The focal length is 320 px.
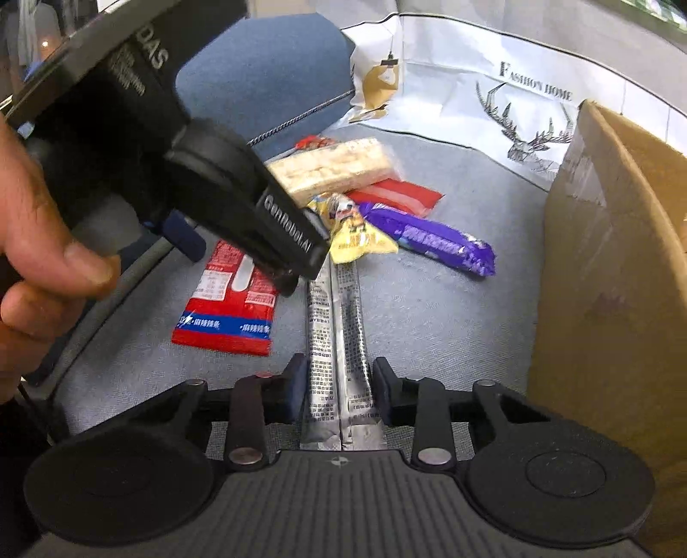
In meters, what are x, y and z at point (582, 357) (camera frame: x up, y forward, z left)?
(-0.031, 0.114, -0.110)

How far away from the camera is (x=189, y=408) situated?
7.3cm

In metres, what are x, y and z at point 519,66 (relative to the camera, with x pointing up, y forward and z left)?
(0.348, 0.354, -0.280)

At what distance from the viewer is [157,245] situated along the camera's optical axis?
242mm

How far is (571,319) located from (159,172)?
7.84 inches

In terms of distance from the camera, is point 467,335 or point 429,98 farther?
point 429,98

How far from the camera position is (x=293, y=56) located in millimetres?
298

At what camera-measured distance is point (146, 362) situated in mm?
179

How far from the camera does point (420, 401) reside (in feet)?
0.265

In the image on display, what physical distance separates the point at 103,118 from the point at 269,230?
72 millimetres

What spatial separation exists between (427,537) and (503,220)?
0.954 ft

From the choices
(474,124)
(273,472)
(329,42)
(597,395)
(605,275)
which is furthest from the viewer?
(474,124)

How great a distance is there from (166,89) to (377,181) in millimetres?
226

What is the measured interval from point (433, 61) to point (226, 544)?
0.573 metres

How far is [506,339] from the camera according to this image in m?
0.194

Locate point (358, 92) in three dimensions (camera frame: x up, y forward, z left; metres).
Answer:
(0.312, 0.442, -0.029)

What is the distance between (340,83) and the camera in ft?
1.307

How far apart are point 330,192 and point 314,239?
0.466ft

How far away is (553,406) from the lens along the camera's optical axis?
0.408 ft

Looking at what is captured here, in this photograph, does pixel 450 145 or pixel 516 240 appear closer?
pixel 516 240

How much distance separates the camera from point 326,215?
23.0 cm

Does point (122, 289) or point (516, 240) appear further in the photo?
point (516, 240)

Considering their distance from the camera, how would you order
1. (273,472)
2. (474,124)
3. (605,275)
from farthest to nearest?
(474,124) → (605,275) → (273,472)
